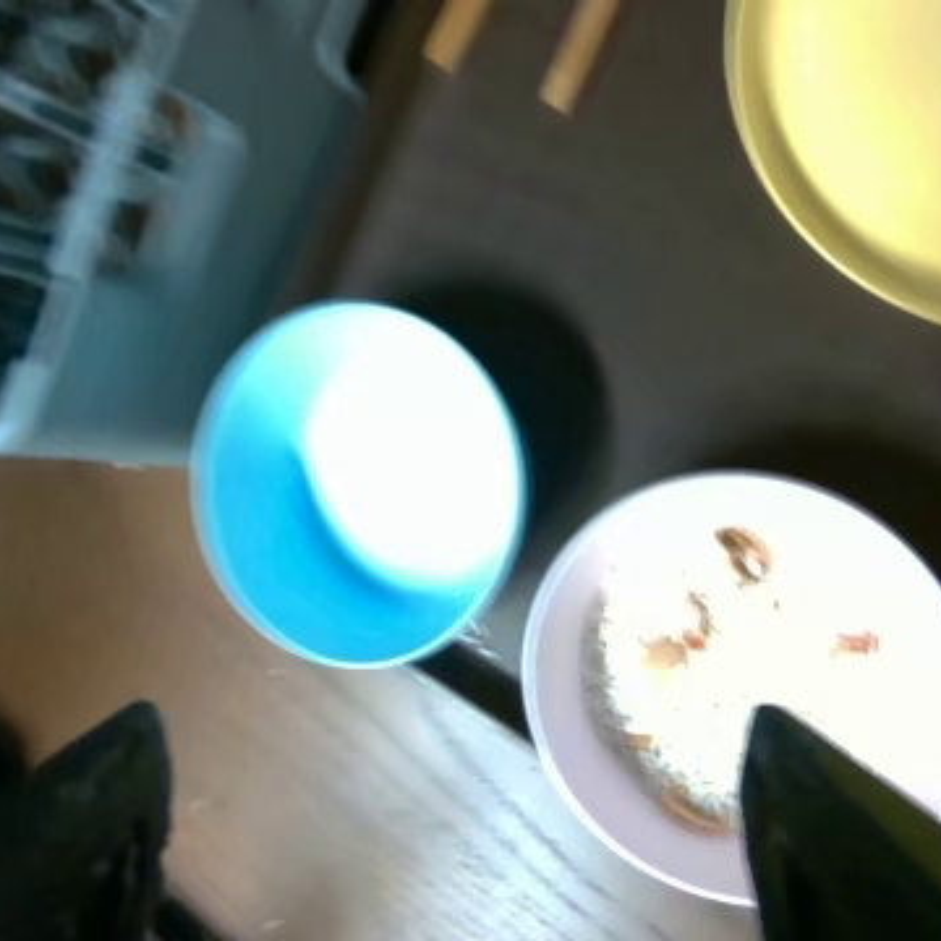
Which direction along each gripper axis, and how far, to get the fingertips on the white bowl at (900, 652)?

right by 13.7 centimetres / down by 8.6 centimetres / forward by 13.8 centimetres

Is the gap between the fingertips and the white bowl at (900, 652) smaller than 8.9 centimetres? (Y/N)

N

